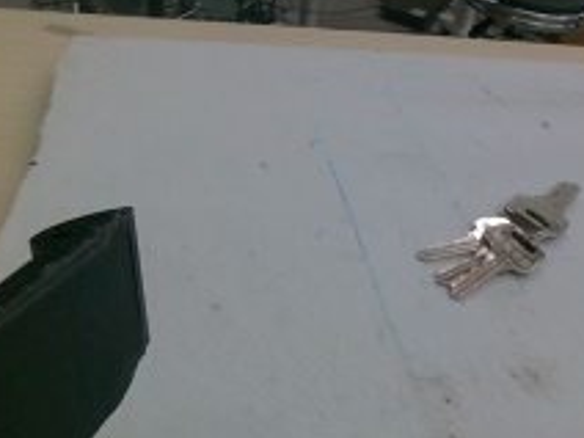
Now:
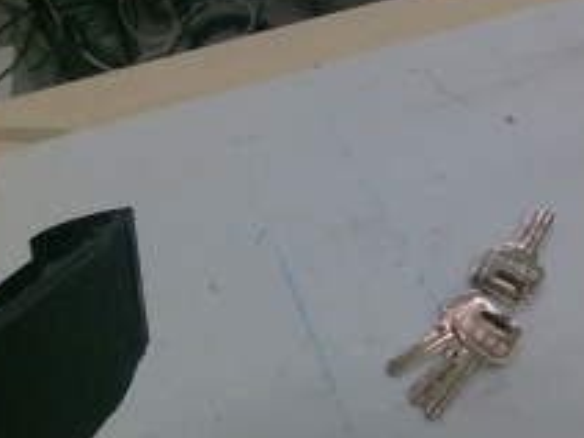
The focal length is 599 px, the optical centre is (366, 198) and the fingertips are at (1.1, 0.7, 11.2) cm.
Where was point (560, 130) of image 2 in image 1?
out of view
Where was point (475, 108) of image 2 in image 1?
[515, 110]
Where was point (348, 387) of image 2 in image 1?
[379, 258]
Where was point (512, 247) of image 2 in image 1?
[541, 198]
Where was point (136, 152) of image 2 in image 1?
[207, 64]
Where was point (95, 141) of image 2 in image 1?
[170, 49]
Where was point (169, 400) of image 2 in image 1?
[208, 231]
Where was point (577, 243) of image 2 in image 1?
out of view
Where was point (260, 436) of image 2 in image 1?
[291, 274]
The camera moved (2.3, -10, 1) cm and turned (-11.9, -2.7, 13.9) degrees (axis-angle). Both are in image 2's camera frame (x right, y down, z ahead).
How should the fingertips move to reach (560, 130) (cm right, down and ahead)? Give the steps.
Match in image 1: out of view, so can't triangulate
Depth by eye ≈ 32.0 cm
Right of the camera = (x − centre x) × depth ÷ focal length = (560 − 366) × 32.0 ÷ 599 = 10.4 cm
Down from the camera = (y − centre y) × depth ÷ focal length = (130 − 198) × 32.0 ÷ 599 = -3.6 cm
Offset = (right, down, depth) − fingertips = (10.4, -3.6, 32.0) − (1.1, 0.7, 11.2) = (9.3, -4.3, 20.8) cm
Is that point where the fingertips would close? no
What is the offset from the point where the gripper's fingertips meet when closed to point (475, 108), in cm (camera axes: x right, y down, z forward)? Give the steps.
Match in image 1: (515, 110)
Lens distortion: small
Corrected for the turn = (515, 110) rotated by (11.9, 2.7, -13.9) degrees = (512, -64)
Disparity in y = -64 − 108 = -172 px
Pixels from centre = -64 − 198 = -262 px
Depth = (focal length × move down − pixels from centre × move ahead) ÷ disparity = (599 × (-10) − (-262) × 1) ÷ (-172) = (-5990 − (-262)) ÷ (-172) = -5728 ÷ (-172) = 33.3 cm
Right of the camera = (x − centre x) × depth ÷ focal length = (475 − 366) × 33.3 ÷ 599 = 6.1 cm
Down from the camera = (y − centre y) × depth ÷ focal length = (108 − 198) × 33.3 ÷ 599 = -5.0 cm
Offset = (right, down, depth) − fingertips = (6.1, -5.0, 33.3) − (1.1, 0.7, 11.2) = (5.0, -5.7, 22.1) cm
Is that point where the fingertips would close? no
